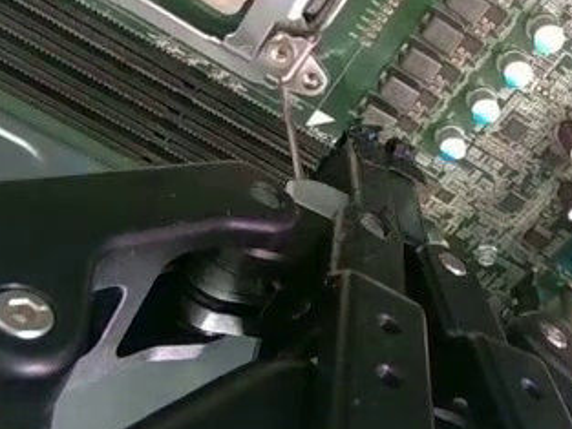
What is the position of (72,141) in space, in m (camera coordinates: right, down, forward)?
(-0.067, -0.023, 0.232)

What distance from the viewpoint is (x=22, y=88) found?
222 mm

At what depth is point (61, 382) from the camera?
0.070 metres

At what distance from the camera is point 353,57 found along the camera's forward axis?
20.5 centimetres

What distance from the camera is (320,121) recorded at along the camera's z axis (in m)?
0.219

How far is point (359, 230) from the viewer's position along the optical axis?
0.119 m

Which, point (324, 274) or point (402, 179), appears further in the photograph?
point (402, 179)

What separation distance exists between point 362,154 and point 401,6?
65mm

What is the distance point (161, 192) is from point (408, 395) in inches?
1.67

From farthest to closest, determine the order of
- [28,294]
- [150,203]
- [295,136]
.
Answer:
[295,136]
[150,203]
[28,294]

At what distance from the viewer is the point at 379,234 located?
0.123 m

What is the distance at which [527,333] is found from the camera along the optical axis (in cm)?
11.3

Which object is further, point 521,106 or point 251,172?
point 521,106

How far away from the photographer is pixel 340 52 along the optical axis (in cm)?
20.5

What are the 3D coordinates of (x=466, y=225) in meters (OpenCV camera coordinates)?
(0.059, 0.004, 0.235)

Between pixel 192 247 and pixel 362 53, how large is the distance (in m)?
0.122

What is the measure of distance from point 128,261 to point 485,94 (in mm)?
141

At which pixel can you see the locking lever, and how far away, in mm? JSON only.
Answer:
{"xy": [293, 123], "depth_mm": 220}
